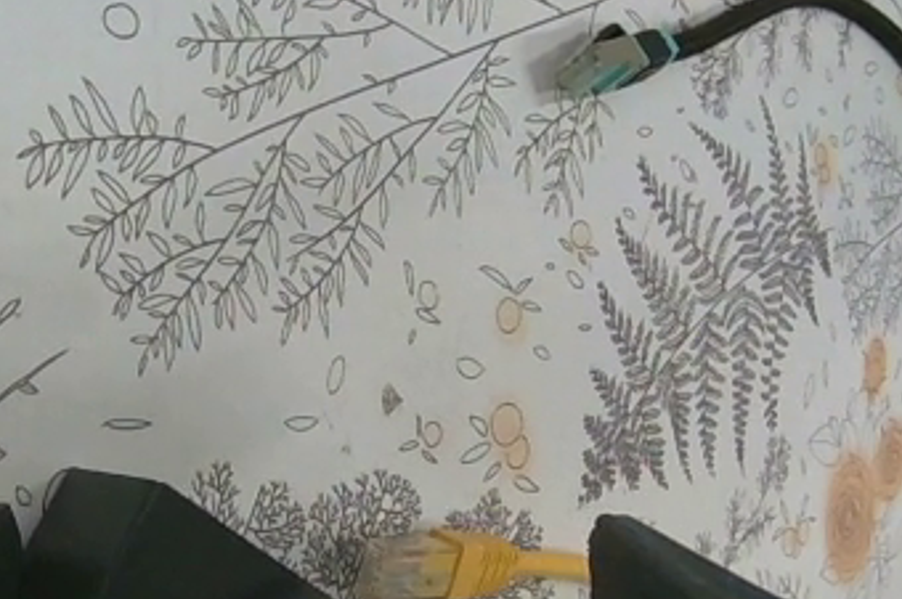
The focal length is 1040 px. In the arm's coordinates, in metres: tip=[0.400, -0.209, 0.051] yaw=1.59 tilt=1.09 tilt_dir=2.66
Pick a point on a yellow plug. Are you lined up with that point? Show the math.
Yellow plug: pixel (444, 565)
Spot straight below the gripper: (272, 532)
Offset right in the picture ≈ 0.060 m
Offset up in the picture ≈ -0.012 m
Picture right, in the arm's axes = (cos(yaw), sin(yaw)) = (cos(1.59), sin(1.59)) = (-0.019, 1.000)
Picture up, in the arm's axes = (-sin(yaw), cos(yaw)) = (-1.000, -0.019)
Move = offset right × picture right + offset up × picture up = 0.060 × (-0.019, 1.000) + (-0.012) × (-1.000, -0.019) = (0.011, 0.060) m
Goal = tip + move = (0.400, -0.209) + (0.011, 0.060) = (0.411, -0.149) m
Distance to move = √(0.011² + 0.060²) = 0.061 m
Lined up (within 0.02 m)? 0.061 ≥ 0.02, so no
